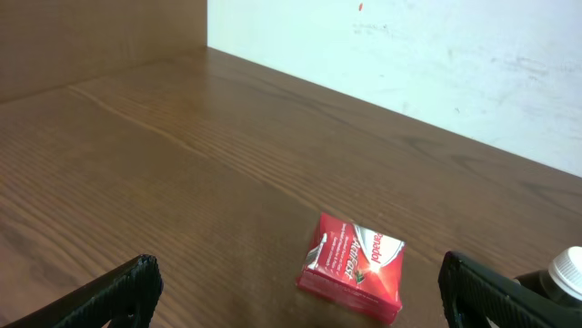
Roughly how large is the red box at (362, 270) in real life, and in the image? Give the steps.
Physical span ≈ 7.8 cm
Endpoints: (309, 251), (398, 283)
Span in pixels = √((398 − 309)² + (283 − 251)²) = 95 px
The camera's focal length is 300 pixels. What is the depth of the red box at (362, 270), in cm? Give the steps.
Distance from the camera = focal length × physical span ÷ span in pixels = 300 × 7.8 ÷ 95 = 24.6 cm
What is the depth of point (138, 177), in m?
0.340
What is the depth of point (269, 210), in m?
0.332
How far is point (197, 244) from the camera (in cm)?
28.2
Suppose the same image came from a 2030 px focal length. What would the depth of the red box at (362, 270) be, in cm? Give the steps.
Distance from the camera = focal length × physical span ÷ span in pixels = 2030 × 7.8 ÷ 95 = 166.7 cm
